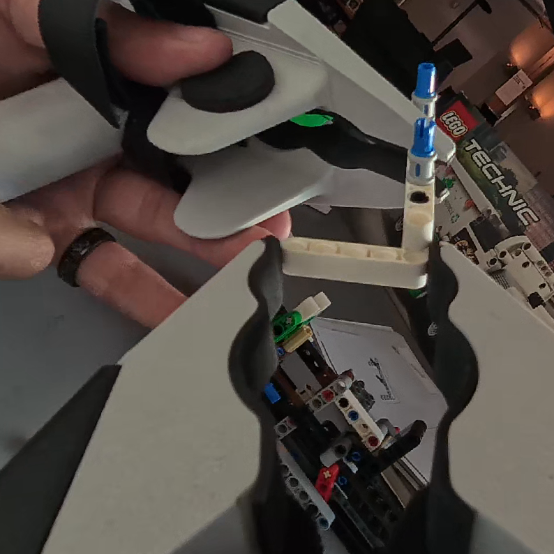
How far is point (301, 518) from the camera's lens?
262 millimetres

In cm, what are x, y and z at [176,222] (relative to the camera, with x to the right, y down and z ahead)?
(-2.8, -1.5, 17.6)

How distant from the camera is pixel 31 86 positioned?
7.41 inches

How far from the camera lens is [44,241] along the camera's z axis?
17.9 centimetres

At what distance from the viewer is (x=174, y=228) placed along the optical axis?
18.9 cm

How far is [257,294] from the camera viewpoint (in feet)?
0.376

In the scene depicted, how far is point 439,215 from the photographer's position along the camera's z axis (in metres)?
0.578

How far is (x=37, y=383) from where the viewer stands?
22.0 centimetres

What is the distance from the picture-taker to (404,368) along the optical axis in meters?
0.478

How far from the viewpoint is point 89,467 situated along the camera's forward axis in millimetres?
79

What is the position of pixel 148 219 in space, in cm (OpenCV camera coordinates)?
(-4.0, -1.8, 19.5)

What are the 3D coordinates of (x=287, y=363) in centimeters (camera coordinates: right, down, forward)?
(1.0, 5.6, 35.6)
